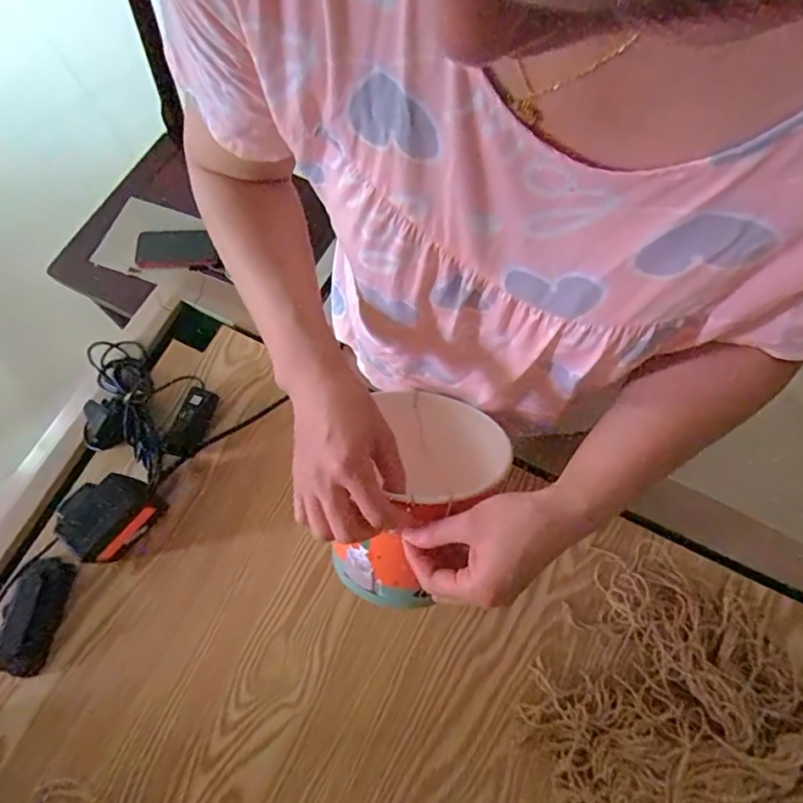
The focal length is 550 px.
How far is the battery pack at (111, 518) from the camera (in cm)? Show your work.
Edge pixels: (73, 554), (146, 483)
Real size across the line of sight ≈ 10.2 cm
Apparent size = √((146 - 73)² + (554 - 483)²) = 102 px
Depth = focal length × real size / apparent size = 550 × 10.2 / 102 = 55.0 cm
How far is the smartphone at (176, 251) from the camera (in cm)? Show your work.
Edge pixels: (134, 255), (216, 252)
Real size across the line of sight ≈ 15.5 cm
Apparent size = √((216 - 134)² + (255 - 252)²) = 82 px
Depth = focal length × real size / apparent size = 550 × 15.5 / 82 = 104.0 cm
